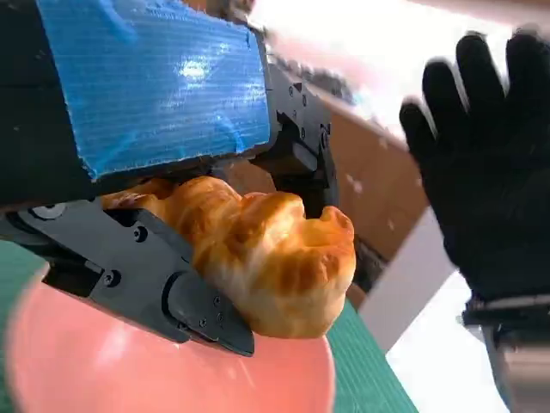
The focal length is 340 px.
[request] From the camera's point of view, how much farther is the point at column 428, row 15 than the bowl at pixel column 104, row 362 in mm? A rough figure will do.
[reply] 1631 mm more distance.
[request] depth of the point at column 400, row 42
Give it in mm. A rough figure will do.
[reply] I'd estimate 2002 mm.
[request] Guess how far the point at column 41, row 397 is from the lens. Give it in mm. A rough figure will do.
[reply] 165 mm from the camera.
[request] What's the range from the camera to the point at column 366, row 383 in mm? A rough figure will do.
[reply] 362 mm or so.
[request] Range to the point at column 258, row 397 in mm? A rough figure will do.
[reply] Somewhere near 250 mm.
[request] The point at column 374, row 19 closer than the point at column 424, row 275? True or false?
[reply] False
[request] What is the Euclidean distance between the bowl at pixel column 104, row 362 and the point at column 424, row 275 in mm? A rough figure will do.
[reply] roughly 801 mm
